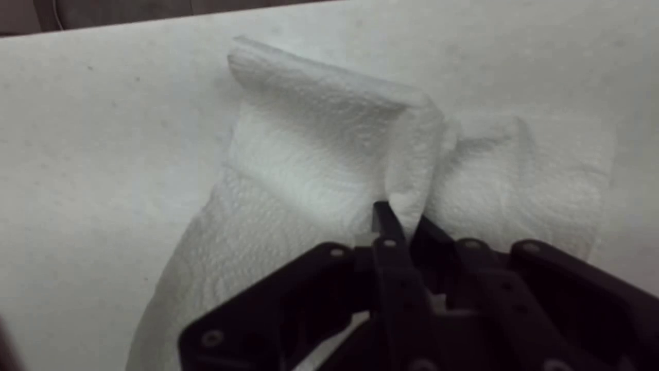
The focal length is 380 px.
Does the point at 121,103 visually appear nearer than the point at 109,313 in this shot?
Yes

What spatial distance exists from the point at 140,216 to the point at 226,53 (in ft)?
0.324

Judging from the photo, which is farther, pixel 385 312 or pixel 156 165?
pixel 156 165

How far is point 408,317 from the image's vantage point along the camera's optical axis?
0.278ft

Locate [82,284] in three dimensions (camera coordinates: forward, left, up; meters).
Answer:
(0.224, 0.148, -0.057)

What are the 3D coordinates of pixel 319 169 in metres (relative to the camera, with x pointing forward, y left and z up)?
(0.168, 0.005, 0.008)

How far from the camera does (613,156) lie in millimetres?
146

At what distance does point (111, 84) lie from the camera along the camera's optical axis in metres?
0.177

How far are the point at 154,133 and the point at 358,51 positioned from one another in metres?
0.104

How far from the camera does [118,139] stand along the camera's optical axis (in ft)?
0.610

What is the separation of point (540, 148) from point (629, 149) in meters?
0.031

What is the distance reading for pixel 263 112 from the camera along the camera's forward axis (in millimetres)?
165

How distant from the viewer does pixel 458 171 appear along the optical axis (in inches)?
6.24

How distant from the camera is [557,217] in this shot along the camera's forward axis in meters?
0.154

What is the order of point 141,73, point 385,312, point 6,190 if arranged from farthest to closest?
point 6,190, point 141,73, point 385,312

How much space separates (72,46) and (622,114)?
0.233 meters

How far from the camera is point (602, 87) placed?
139 millimetres

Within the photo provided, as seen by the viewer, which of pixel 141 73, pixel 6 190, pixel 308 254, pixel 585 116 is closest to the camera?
pixel 308 254

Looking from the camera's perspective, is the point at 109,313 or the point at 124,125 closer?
the point at 124,125

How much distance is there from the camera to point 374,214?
0.535 ft

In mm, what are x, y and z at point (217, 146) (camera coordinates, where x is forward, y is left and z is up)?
(177, 53, 19)

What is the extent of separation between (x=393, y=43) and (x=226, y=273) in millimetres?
131

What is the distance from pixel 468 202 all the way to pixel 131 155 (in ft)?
0.529
